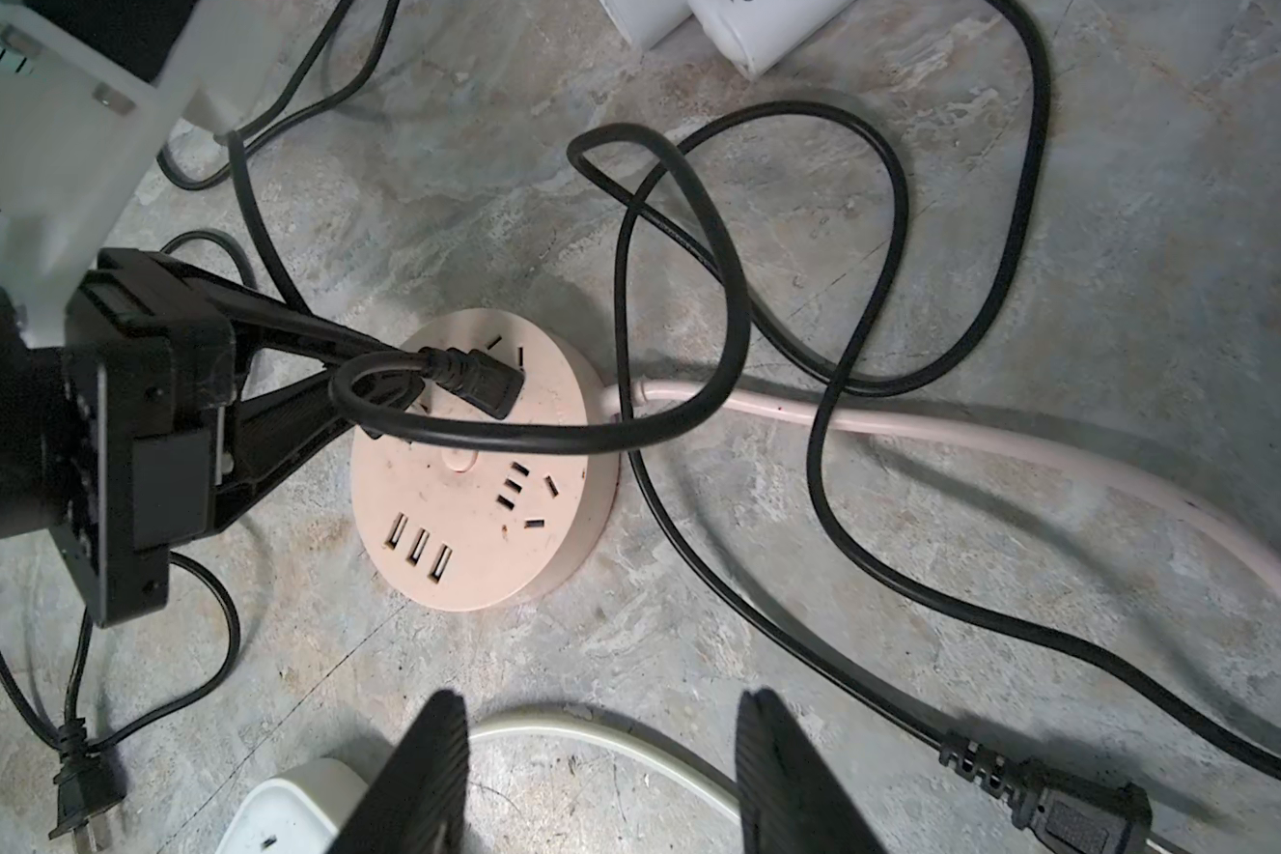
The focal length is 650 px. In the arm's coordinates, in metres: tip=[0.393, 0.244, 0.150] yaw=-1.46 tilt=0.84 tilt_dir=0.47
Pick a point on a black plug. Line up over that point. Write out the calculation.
Black plug: pixel (465, 374)
Where the gripper would land: (744, 643)
Error right in the picture ~ -0.085 m
Error up in the picture ~ 0.085 m
Picture right, in the arm's axes = (cos(yaw), sin(yaw)) = (cos(-1.46), sin(-1.46)) = (0.111, -0.994)
Picture up, in the arm's axes = (-sin(yaw), cos(yaw)) = (0.994, 0.111)
Move = error right * picture right + error up * picture up = -0.085 * (0.111, -0.994) + 0.085 * (0.994, 0.111) = (0.075, 0.094) m
New position = tip + move = (0.393, 0.244) + (0.075, 0.094) = (0.468, 0.338) m
Length of the move = sqrt(0.075**2 + 0.094**2) = 0.120 m
Lined up before the move (within 0.02 m)? 0.120 >= 0.02, so no
